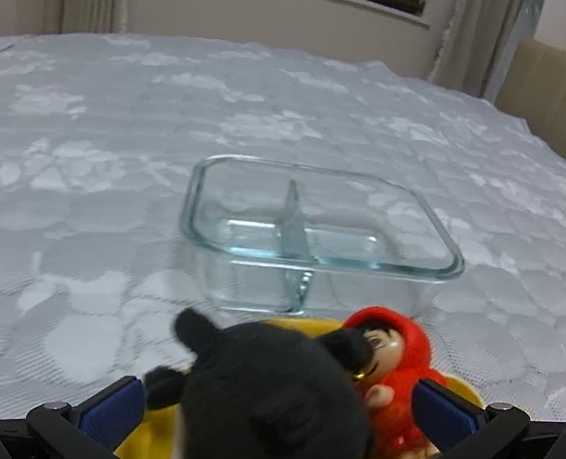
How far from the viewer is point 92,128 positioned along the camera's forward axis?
0.473m

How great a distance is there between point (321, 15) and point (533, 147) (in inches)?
55.72

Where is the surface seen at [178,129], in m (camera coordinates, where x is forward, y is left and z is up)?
(0.509, 0.130, 0.129)

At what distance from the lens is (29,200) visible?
0.322m

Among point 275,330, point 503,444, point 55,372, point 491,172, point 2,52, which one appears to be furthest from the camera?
point 2,52

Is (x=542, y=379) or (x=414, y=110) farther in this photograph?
(x=414, y=110)

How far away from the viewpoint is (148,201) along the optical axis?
0.352 meters

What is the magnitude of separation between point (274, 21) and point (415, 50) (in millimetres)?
773

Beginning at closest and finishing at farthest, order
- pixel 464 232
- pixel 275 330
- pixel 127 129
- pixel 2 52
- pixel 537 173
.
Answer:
pixel 275 330
pixel 464 232
pixel 127 129
pixel 537 173
pixel 2 52

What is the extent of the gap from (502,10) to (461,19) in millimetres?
287

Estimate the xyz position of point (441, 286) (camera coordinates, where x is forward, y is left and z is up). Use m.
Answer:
(0.336, -0.135, -0.046)

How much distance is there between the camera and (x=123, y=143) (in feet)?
1.463

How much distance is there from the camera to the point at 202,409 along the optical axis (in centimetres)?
13.2

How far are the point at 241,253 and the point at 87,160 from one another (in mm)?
257

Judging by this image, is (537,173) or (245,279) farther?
(537,173)

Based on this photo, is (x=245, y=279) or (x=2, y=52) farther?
(x=2, y=52)

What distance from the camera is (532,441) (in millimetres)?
72

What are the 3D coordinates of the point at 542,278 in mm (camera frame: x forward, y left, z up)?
(391, -283, -45)

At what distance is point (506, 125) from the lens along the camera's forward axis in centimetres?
108.8

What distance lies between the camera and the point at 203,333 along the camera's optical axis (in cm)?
14.5

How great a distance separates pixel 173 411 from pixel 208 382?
0.062 metres

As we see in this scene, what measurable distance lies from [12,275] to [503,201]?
587 mm

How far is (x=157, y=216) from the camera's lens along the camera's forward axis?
0.335 metres
